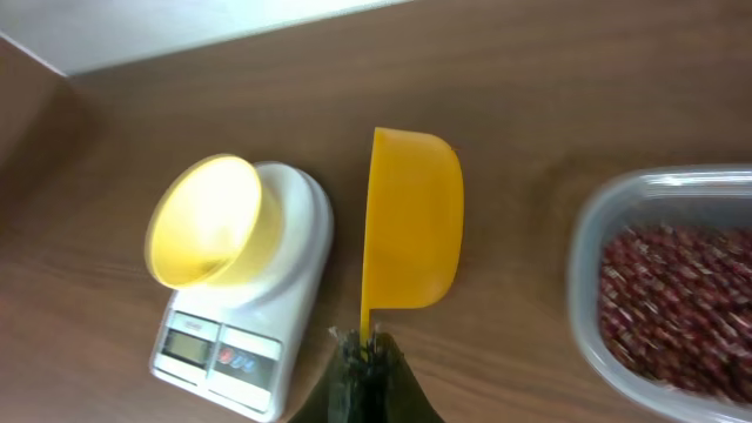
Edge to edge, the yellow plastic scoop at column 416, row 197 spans 2.9cm.
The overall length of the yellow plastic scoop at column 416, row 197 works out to 5.4cm.
